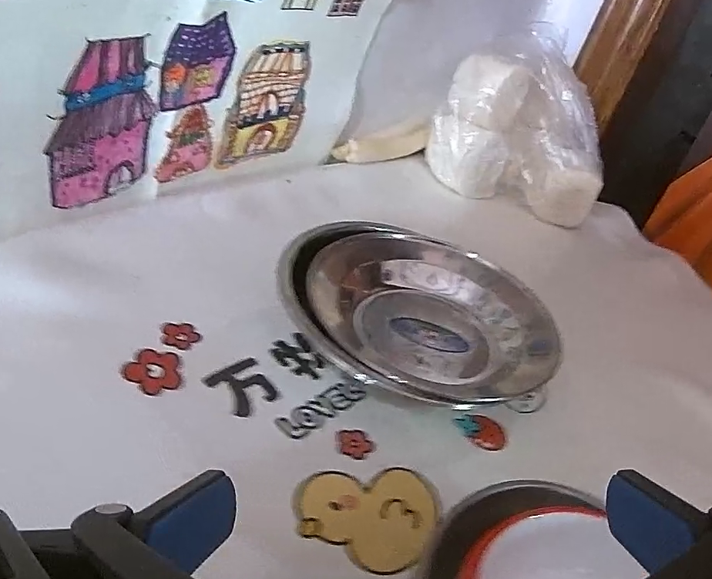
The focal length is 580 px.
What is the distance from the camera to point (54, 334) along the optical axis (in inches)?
10.52

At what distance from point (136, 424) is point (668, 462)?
32.8 centimetres

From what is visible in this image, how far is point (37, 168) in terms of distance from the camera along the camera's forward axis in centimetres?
30.5

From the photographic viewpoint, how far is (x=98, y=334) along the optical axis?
0.28 metres

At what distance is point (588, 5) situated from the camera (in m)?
0.64

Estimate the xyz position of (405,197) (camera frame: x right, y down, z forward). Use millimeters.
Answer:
(44, -84, 520)

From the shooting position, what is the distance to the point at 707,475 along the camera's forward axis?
0.33m

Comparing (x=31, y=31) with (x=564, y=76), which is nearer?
(x=31, y=31)

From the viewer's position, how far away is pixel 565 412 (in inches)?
13.63

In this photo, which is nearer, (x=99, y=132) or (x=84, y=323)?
(x=84, y=323)

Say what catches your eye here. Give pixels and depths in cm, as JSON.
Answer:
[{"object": "shiny steel plate", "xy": [438, 323], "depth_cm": 36.4}, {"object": "pale stick", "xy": [384, 146], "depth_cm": 54.9}]

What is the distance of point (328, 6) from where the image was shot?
1.348 ft

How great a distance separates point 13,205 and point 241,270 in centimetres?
15.3

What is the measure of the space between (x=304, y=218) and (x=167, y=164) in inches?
4.35

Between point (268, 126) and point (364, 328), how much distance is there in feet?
0.65

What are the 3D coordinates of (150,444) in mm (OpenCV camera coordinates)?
(-93, 67, 239)

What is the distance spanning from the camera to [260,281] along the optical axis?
14.05 inches

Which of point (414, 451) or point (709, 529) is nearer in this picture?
point (709, 529)
